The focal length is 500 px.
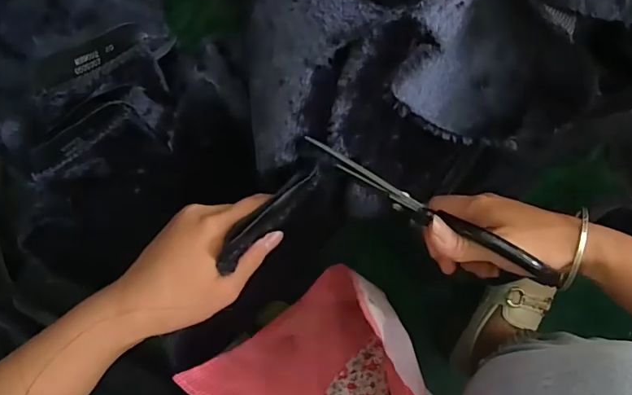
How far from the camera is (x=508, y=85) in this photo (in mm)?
369

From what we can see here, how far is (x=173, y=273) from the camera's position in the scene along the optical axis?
29.4 cm

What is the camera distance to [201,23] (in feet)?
1.421

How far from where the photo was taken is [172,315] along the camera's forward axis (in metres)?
0.293

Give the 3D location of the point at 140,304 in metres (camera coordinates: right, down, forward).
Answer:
(-0.107, 0.065, 0.287)

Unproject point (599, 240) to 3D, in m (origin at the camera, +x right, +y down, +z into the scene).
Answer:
(0.183, 0.030, 0.288)

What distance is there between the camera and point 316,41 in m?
0.313

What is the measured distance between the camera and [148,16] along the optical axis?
0.355 metres

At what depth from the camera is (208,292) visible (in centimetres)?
30.0

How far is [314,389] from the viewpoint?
36.9 cm

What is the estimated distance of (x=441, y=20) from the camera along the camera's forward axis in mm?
320
